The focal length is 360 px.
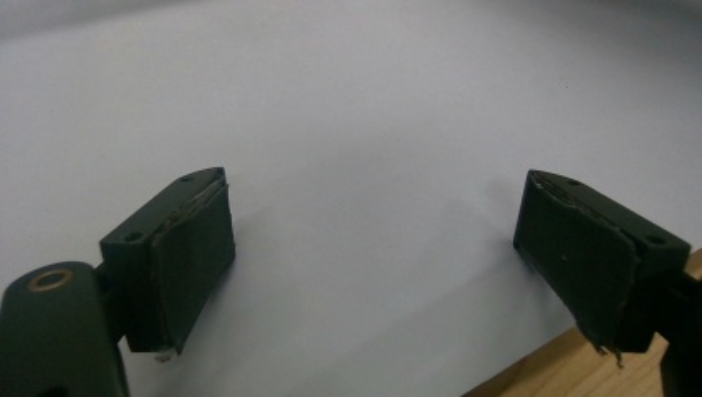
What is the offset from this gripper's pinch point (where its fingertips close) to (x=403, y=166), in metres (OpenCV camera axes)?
(0.012, -0.006, 0.010)

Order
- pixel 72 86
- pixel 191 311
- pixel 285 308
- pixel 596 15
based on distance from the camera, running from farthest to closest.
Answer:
pixel 596 15
pixel 72 86
pixel 285 308
pixel 191 311

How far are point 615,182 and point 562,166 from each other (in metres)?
0.02

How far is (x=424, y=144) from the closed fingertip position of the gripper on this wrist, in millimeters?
29

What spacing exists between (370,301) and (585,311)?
0.05 m

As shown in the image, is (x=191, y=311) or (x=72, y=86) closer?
(x=191, y=311)

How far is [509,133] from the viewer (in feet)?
0.42

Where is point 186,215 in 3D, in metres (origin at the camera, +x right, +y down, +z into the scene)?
(-0.031, 0.003, 0.068)

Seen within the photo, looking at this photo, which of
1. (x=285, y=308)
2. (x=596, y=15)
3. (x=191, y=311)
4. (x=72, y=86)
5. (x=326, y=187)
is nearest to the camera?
(x=191, y=311)

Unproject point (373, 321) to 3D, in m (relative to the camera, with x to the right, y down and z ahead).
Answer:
(0.006, 0.031, 0.090)

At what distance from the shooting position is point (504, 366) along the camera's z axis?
0.09 m

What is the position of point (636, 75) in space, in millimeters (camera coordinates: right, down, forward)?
(118, -51, 148)

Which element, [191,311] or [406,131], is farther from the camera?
[406,131]

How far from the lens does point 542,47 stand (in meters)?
0.16

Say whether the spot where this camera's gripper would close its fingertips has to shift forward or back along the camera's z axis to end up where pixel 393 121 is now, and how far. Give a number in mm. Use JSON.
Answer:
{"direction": "forward", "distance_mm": 22}

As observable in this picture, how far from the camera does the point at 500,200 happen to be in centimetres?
11.1

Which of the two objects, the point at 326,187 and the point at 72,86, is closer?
the point at 326,187

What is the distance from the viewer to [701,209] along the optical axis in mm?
111

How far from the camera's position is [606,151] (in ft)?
0.41

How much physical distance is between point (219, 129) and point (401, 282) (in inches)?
3.20

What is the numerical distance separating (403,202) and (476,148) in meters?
0.04

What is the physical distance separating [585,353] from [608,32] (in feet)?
0.49

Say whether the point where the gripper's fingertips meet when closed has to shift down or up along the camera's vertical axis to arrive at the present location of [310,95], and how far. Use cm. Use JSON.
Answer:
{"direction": "up", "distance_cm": 3.5}

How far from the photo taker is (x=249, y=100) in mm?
135

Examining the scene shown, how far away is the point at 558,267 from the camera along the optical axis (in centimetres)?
7.4

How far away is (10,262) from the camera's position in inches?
3.83

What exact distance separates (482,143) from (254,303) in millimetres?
90
